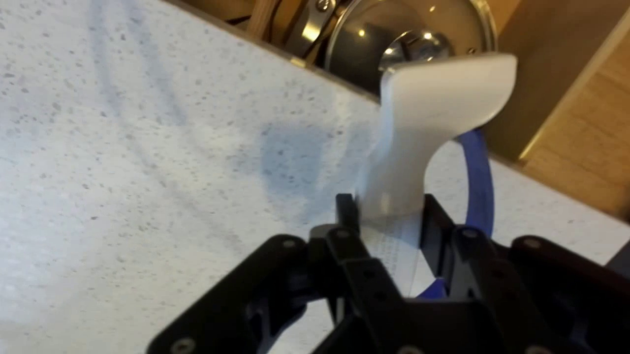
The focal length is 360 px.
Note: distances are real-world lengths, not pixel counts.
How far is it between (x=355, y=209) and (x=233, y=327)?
77mm

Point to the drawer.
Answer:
(566,73)

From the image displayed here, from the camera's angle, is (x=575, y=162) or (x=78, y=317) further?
(x=575, y=162)

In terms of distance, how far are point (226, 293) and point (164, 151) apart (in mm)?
156

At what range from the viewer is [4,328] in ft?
0.93

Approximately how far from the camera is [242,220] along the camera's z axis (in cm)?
25.3

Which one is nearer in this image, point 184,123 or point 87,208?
point 184,123

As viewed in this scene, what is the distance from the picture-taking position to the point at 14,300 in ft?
0.89

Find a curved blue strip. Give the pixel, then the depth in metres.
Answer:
[479, 182], 0.178 metres

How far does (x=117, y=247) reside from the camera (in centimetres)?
25.6

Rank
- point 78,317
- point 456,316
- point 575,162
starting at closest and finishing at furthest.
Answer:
point 456,316, point 78,317, point 575,162

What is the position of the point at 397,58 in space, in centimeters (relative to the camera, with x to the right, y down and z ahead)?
(7.2, -10.8, 32.3)

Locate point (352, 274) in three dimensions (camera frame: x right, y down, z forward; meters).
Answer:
(0.010, 0.026, 0.096)

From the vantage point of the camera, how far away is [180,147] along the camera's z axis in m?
0.23

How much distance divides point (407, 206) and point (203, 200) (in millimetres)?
147

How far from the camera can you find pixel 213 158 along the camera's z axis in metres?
0.23

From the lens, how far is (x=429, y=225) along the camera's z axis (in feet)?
0.48

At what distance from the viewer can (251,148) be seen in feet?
0.75

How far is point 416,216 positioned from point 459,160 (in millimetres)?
111
